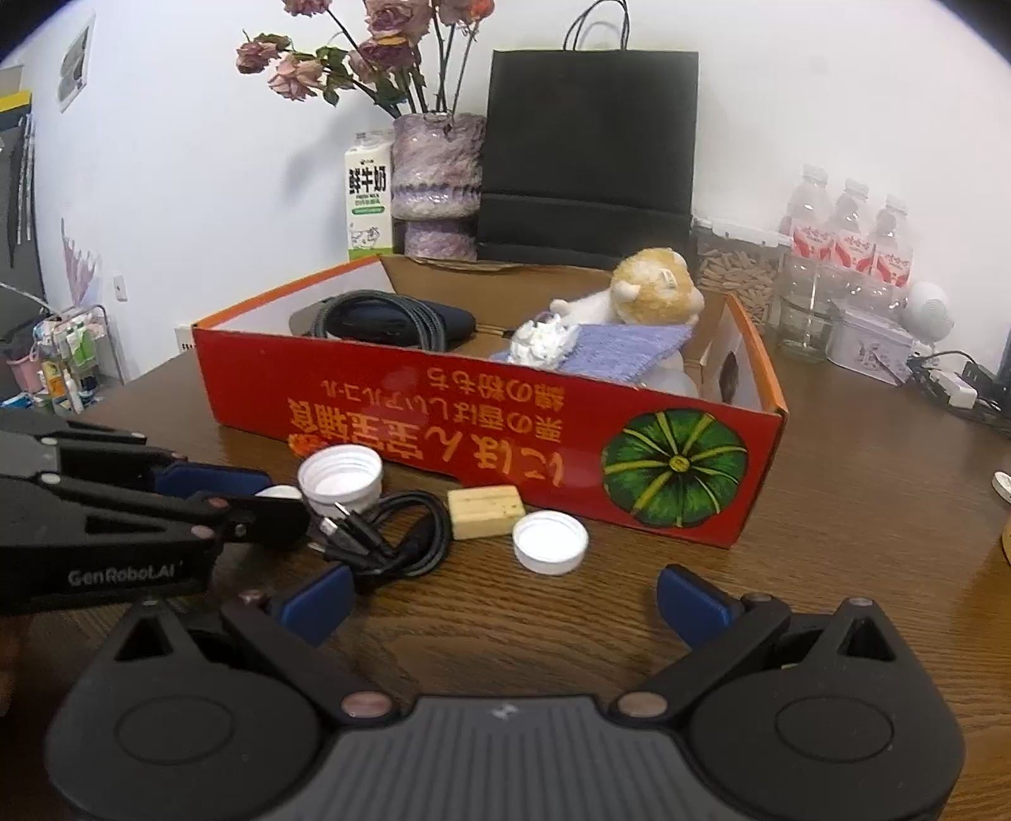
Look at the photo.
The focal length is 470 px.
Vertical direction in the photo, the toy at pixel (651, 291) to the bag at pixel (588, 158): up.
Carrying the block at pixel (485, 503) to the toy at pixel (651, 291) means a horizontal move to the right in the frame.
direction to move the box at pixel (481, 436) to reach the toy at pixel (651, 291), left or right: right
